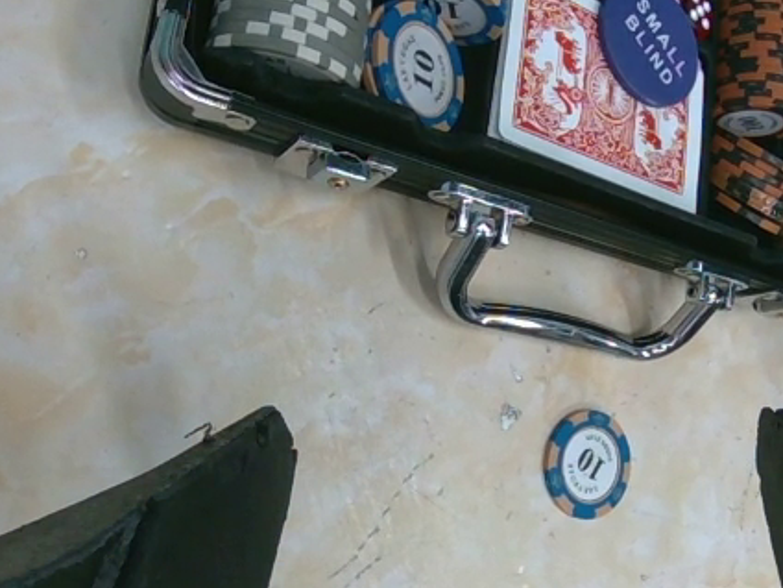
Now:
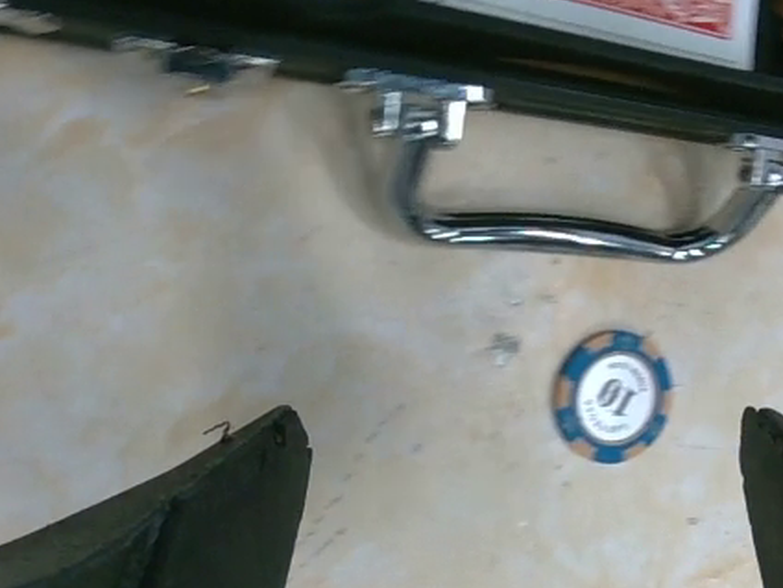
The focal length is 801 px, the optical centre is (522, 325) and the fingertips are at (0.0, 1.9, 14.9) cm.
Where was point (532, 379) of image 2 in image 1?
[529, 443]
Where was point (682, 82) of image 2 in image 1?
[653, 220]
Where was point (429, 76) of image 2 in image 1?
[493, 192]
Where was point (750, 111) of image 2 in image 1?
[696, 247]
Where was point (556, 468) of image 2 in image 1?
[544, 520]
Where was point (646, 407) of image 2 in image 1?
[612, 475]
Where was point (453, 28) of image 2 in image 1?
[513, 161]
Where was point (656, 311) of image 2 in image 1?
[619, 398]
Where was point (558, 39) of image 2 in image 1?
[581, 177]
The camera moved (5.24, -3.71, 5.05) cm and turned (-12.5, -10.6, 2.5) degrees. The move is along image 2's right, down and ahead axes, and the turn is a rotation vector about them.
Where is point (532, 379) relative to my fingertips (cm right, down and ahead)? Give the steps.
Match in image 1: (529, 443)
Lens distortion: small
Corrected for the turn = (529, 443) rotated by (12.5, 10.6, -2.5) degrees = (680, 264)
Shift in x = 680 − 532 = 148 px
Pixels from centre = 680 − 522 = 158 px
Depth = (focal length × move right − pixels from centre × move ahead) ÷ shift = (801 × 5.24 − 158 × 5.05) ÷ 148 = (4197.24 − 797.9) ÷ 148 = 3399.34 ÷ 148 = 23.0 cm
Right of the camera = (x − centre x) × depth ÷ focal length = (532 − 522) × 23.0 ÷ 801 = 0.3 cm
Down from the camera = (y − centre y) × depth ÷ focal length = (379 − 325) × 23.0 ÷ 801 = 1.6 cm
From the fingertips = (right, down, depth) − fingertips = (0.3, 1.6, 23.0) − (0.0, 1.9, 14.9) = (0.3, -0.3, 8.1) cm
Would the fingertips close on that exact spot? no
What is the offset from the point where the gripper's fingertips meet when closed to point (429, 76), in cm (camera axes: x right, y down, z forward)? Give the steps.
Match in image 1: (493, 192)
Lens distortion: small
Corrected for the turn = (493, 192) rotated by (12.5, 10.6, -2.5) degrees = (635, -2)
Shift in x = 635 − 429 = 206 px
Pixels from centre = 635 − 522 = 113 px
Depth = (focal length × move right − pixels from centre × move ahead) ÷ shift = (801 × 5.24 − 113 × 5.05) ÷ 206 = (4197.24 − 570.65) ÷ 206 = 3626.59 ÷ 206 = 17.6 cm
Right of the camera = (x − centre x) × depth ÷ focal length = (429 − 522) × 17.6 ÷ 801 = -2.0 cm
Down from the camera = (y − centre y) × depth ÷ focal length = (76 − 325) × 17.6 ÷ 801 = -5.5 cm
From the fingertips = (right, down, depth) − fingertips = (-2.0, -5.5, 17.6) − (0.0, 1.9, 14.9) = (-2.0, -7.4, 2.7) cm
Would the fingertips close on that exact spot? no
